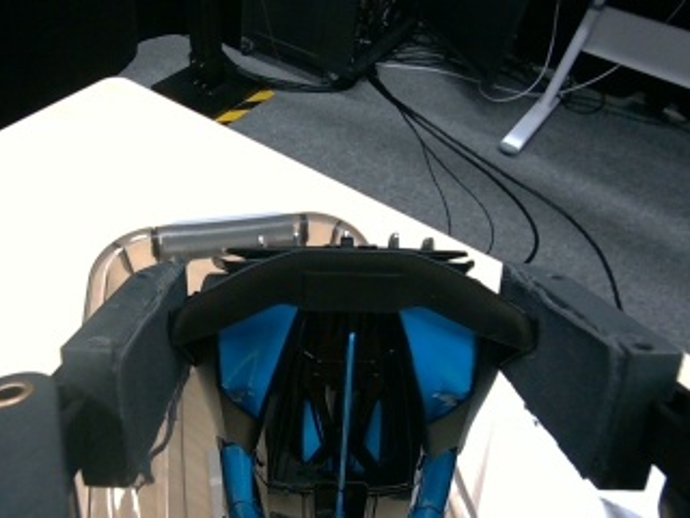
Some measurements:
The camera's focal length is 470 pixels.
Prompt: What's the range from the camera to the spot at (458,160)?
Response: 1.58 meters

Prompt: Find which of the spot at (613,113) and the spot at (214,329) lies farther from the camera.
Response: the spot at (613,113)

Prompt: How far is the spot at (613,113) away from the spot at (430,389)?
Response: 2.14 meters

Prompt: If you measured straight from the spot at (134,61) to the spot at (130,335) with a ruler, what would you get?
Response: 1.94 meters

